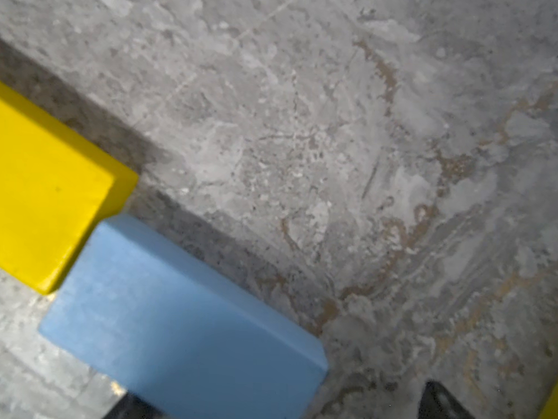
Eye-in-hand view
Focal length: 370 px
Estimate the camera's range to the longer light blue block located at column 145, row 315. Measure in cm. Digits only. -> 8.3
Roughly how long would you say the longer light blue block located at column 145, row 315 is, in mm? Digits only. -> 60
